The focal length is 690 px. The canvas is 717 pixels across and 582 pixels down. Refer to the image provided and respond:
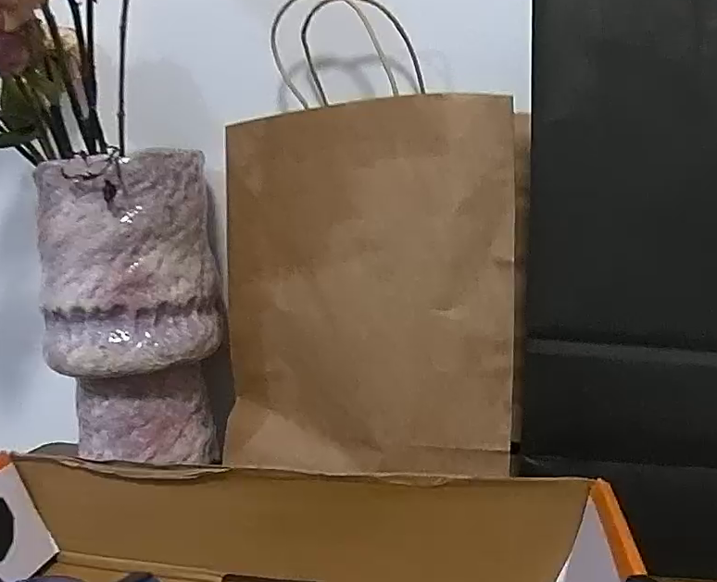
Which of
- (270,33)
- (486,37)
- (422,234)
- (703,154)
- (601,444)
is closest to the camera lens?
(703,154)

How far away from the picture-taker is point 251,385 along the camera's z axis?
48.0 centimetres

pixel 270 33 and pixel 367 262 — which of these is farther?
pixel 270 33

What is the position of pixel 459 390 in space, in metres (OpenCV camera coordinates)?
(0.060, 0.058, 0.403)

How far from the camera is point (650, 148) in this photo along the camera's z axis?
1.069ft

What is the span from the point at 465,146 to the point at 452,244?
61mm

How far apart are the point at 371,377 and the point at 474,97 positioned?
7.25 inches

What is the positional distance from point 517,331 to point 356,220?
0.120 metres

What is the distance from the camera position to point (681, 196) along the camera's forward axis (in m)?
0.322

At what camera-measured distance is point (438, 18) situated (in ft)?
1.502

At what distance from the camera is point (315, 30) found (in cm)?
48.7

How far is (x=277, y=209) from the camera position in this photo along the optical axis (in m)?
0.461

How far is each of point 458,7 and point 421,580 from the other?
37.1 cm

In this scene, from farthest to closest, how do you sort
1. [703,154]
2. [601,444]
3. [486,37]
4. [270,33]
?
[270,33] → [486,37] → [601,444] → [703,154]

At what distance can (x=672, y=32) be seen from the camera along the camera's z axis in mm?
317

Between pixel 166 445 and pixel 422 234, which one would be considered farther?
pixel 166 445

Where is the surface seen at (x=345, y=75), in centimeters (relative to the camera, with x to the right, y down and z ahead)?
(-1.1, -15.8, 48.5)

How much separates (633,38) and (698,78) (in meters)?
0.040

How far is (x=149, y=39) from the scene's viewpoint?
533 mm

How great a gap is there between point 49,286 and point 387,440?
9.86 inches

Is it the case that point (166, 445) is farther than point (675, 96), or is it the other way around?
point (166, 445)

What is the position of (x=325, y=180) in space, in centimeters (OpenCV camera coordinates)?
(-2.1, -7.1, 44.0)

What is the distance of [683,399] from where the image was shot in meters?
0.326
